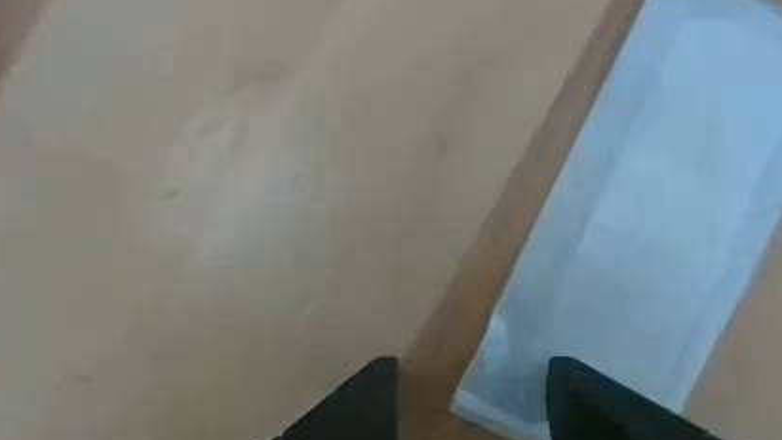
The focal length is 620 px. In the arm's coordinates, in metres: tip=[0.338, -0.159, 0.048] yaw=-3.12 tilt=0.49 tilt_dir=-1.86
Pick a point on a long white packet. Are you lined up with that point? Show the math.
Long white packet: pixel (666, 200)
Where the gripper would land: (473, 388)
Offset right in the picture ≈ 0.036 m
Offset up in the picture ≈ 0.035 m
Picture right, in the arm's axes = (cos(yaw), sin(yaw)) = (cos(-3.12), sin(-3.12)) = (-1.000, -0.022)
Picture up, in the arm's axes = (-sin(yaw), cos(yaw)) = (0.022, -1.000)
Move = offset right · picture right + offset up · picture up = 0.036 · (-1.000, -0.022) + 0.035 · (0.022, -1.000) = (-0.035, -0.036) m
New position = tip + move = (0.338, -0.159) + (-0.035, -0.036) = (0.303, -0.195) m
Distance to move = √((-0.035)² + (-0.036)²) = 0.050 m
Lined up (within 0.02 m)? 0.050 ≥ 0.02, so no
